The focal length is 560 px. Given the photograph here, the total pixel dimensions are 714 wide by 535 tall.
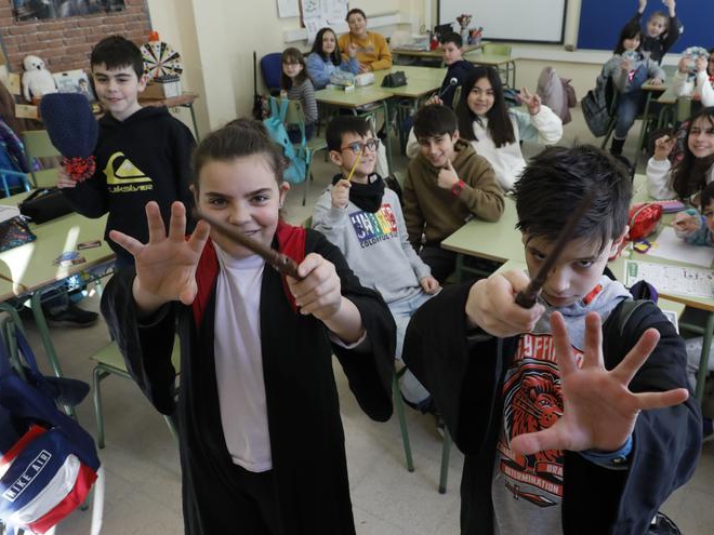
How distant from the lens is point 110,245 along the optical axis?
2.29 meters

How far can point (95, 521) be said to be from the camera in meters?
2.11

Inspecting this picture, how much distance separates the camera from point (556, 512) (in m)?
1.01

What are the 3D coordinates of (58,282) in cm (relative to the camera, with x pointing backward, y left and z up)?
(-226, 117, -6)

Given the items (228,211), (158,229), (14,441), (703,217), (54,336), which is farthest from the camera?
(54,336)

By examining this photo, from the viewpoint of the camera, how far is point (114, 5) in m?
5.24

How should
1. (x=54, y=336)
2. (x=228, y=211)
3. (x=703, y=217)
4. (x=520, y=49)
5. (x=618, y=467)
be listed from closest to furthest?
(x=618, y=467) → (x=228, y=211) → (x=703, y=217) → (x=54, y=336) → (x=520, y=49)

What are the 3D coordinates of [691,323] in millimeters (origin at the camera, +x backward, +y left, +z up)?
(-2018, -1260, -212)

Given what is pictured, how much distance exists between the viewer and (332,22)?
286 inches

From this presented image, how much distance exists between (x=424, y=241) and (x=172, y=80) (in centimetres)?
358

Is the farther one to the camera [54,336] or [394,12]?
[394,12]

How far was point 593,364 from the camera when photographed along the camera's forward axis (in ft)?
2.35

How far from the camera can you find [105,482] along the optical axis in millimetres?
2281

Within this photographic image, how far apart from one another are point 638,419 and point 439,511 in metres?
1.44

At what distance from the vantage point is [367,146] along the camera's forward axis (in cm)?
224

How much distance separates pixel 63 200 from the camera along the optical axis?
106 inches

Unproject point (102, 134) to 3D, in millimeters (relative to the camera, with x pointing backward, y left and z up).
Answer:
(-2140, 946, 497)

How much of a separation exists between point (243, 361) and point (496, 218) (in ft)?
5.25

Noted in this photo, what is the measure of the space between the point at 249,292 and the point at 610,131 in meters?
5.43

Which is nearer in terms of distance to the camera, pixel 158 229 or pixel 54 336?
pixel 158 229

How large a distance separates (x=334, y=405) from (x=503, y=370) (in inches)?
16.0

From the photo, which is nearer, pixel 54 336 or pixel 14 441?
pixel 14 441

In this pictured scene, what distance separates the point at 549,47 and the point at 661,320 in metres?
8.07
